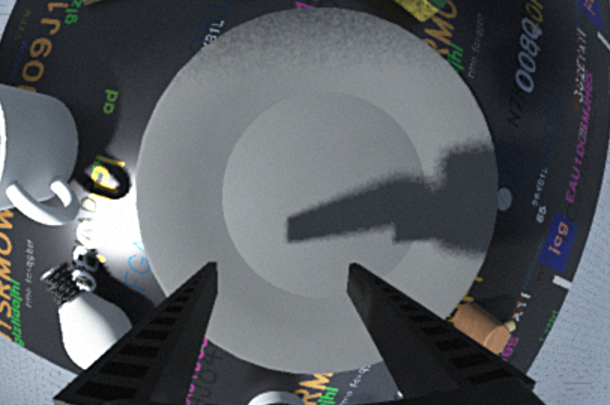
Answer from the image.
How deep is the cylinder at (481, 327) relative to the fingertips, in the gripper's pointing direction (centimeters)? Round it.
Around 3 centimeters to go.
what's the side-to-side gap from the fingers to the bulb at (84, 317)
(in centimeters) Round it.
Roughly 13 centimeters left for the bulb at (84, 317).
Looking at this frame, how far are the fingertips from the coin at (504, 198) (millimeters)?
I'd put it at 197 millimeters.
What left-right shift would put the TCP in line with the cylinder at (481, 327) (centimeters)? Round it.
Close to 15 centimeters right.
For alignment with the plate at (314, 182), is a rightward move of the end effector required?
yes
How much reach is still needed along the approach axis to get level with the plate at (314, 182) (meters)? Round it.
Roughly 0.06 meters ahead of the tips.
